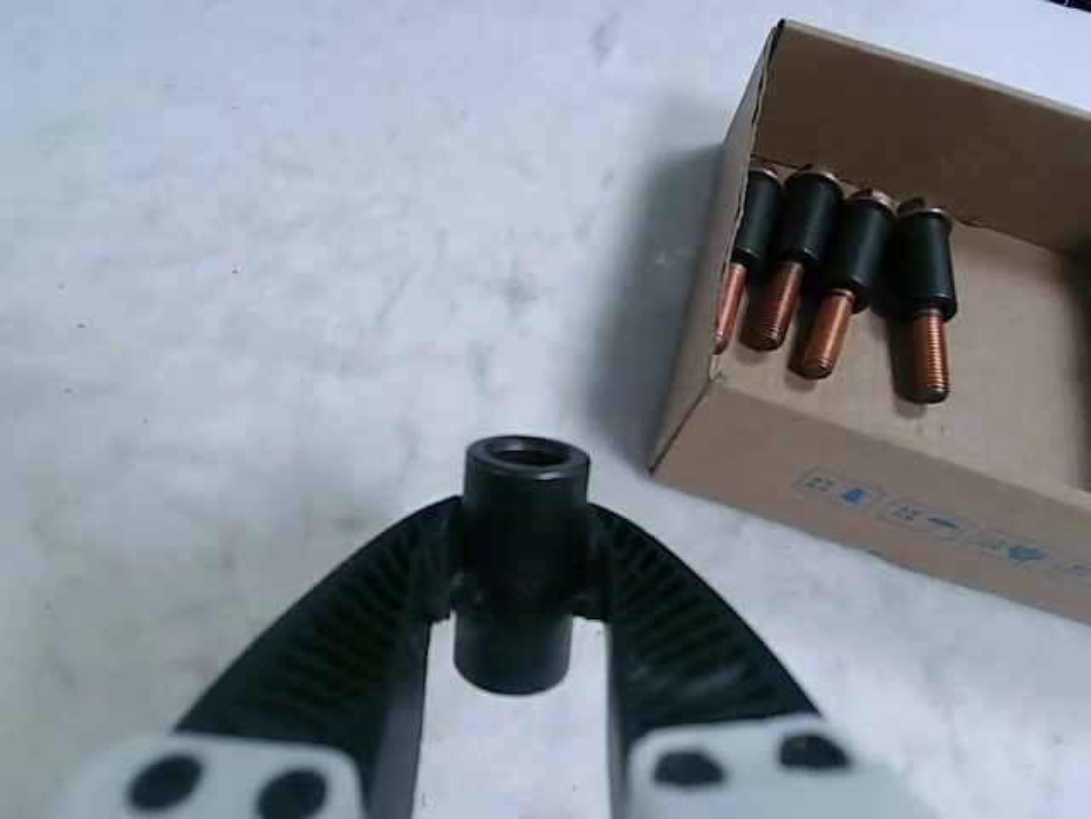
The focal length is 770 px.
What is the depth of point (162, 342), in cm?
21.5
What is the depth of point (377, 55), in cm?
29.0
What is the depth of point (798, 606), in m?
0.20
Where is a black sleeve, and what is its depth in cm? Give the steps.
Pixel: (515, 589)
Edge pixels: (528, 437), (528, 693)
Size in the image = 693 - 437 = 256 px
True size ≈ 4.3 cm
Distance = focal length · true size / size in the image = 770 · 4.3 / 256 = 12.9 cm
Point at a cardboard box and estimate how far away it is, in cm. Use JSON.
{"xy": [885, 495], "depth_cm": 18.5}
